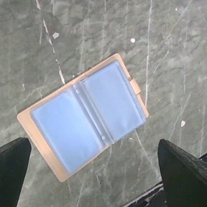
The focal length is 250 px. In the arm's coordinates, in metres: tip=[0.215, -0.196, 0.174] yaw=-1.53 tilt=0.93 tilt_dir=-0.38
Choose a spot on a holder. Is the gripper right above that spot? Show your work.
Holder: pixel (82, 116)
Spot straight below the gripper: (42, 124)
Gap right in the picture ≈ 0.050 m
Gap up in the picture ≈ 0.009 m
Picture right, in the arm's axes = (cos(yaw), sin(yaw)) = (cos(-1.53), sin(-1.53)) = (0.041, -0.999)
Picture up, in the arm's axes = (-sin(yaw), cos(yaw)) = (0.999, 0.041)
Move = gap right × picture right + gap up × picture up = 0.050 × (0.041, -0.999) + 0.009 × (0.999, 0.041) = (0.011, -0.050) m
Target = tip + move = (0.215, -0.196) + (0.011, -0.050) = (0.226, -0.246) m
Length of the move = √(0.011² + (-0.050)²) = 0.051 m
Lined up (within 0.02 m)? 0.051 ≥ 0.02, so no
